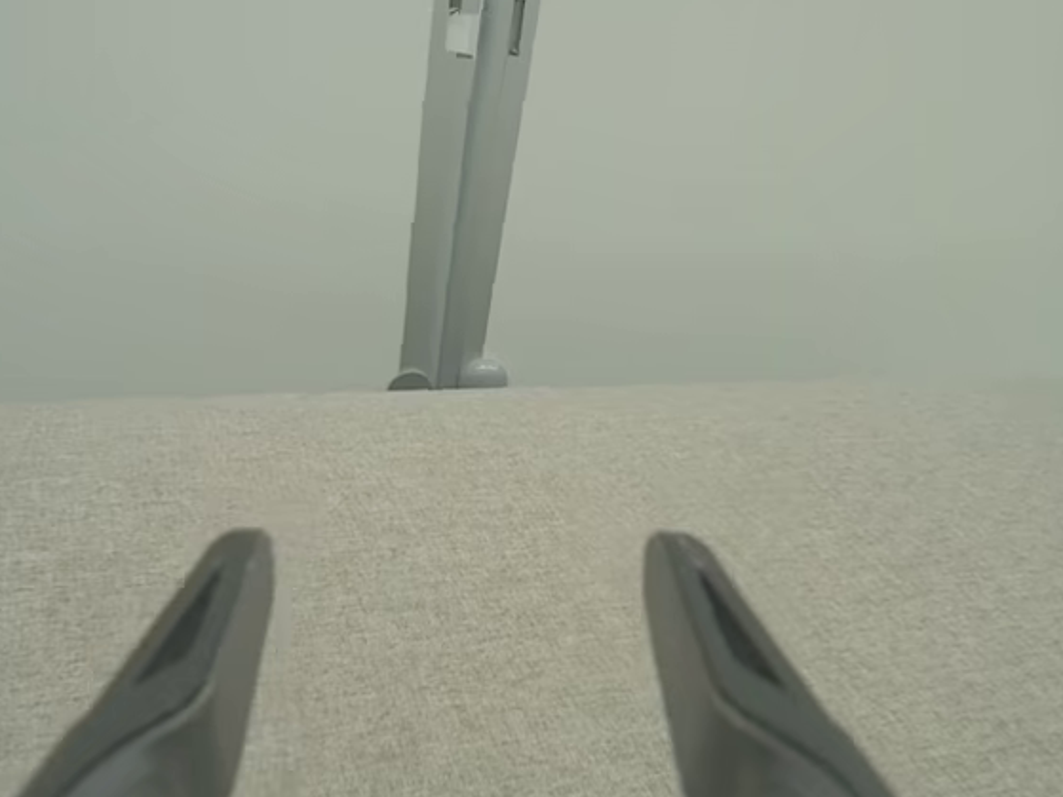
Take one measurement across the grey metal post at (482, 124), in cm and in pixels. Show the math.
Actual span ≈ 7.0 cm
Endpoints: (422, 118), (520, 128)
Apparent span = sqrt((520 - 422)^2 + (128 - 118)^2) = 99 px
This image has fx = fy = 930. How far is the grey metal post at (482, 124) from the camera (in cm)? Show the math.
Distance from the camera = focal length * actual span / apparent span = 930 * 7.0 / 99 = 65.8 cm
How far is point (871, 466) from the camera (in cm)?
37.0
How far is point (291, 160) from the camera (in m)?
0.597
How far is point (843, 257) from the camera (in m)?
0.765
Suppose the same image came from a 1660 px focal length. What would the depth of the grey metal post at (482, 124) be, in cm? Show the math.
Distance from the camera = focal length * actual span / apparent span = 1660 * 7.0 / 99 = 117.4 cm
